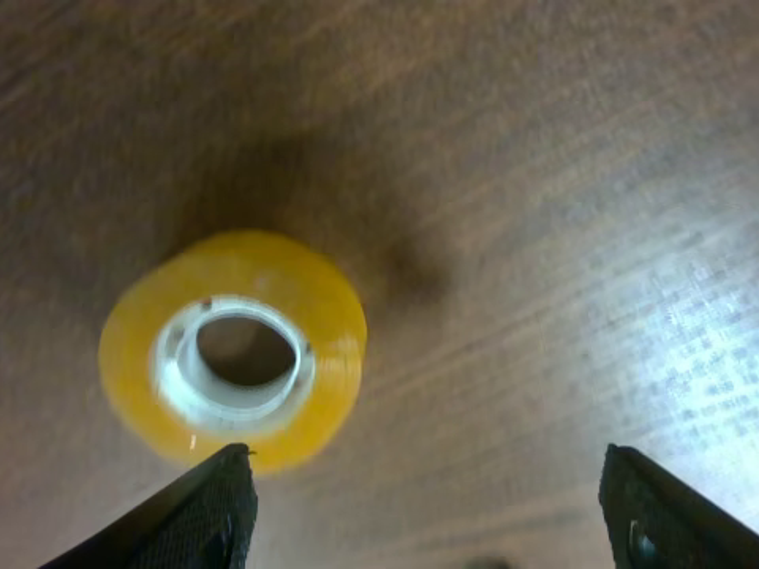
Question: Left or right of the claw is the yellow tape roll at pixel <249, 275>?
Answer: Left

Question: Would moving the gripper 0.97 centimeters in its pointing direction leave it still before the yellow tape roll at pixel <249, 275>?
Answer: Yes

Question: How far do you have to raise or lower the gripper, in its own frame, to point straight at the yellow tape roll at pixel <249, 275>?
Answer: 2.9 centimeters up

